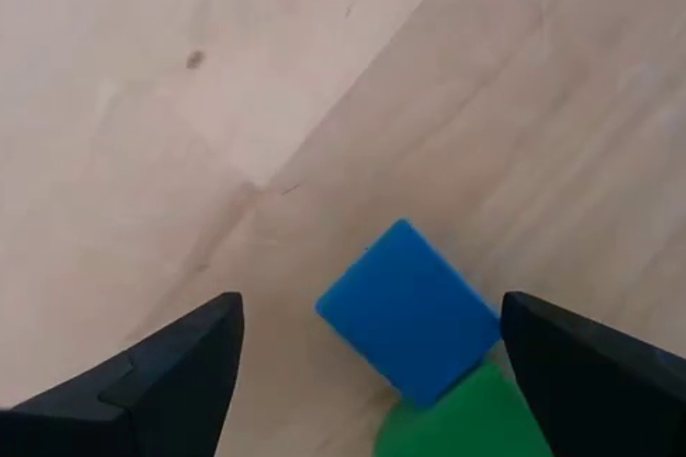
[request] If you swept your eyes up from the bottom edge of the picture, which of the green block near (469, 444) or the blue block near (402, 305) would you come to first?
[reply] The green block
[request] If the image were displayed upside down on a monitor, which of the blue block near (402, 305) or the green block near (469, 444) would a viewer see further up the screen?
[reply] The green block
